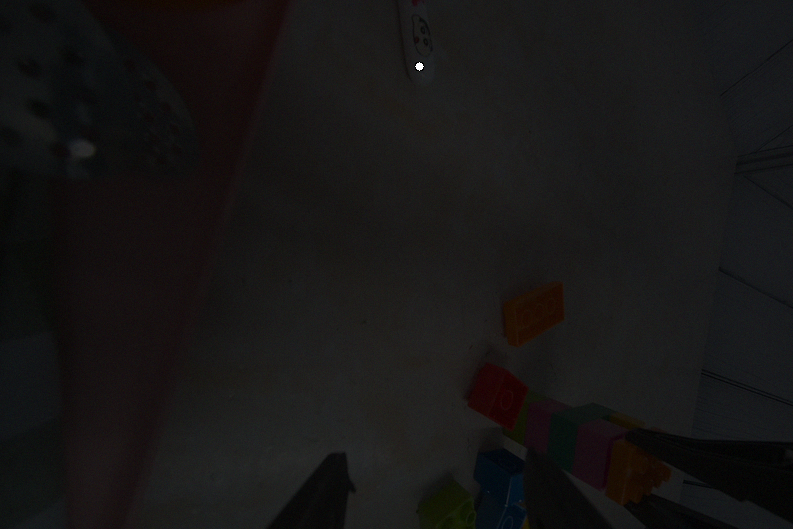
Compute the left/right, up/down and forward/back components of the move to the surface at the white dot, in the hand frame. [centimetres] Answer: 0.5 to the left; 11.3 up; 12.8 forward
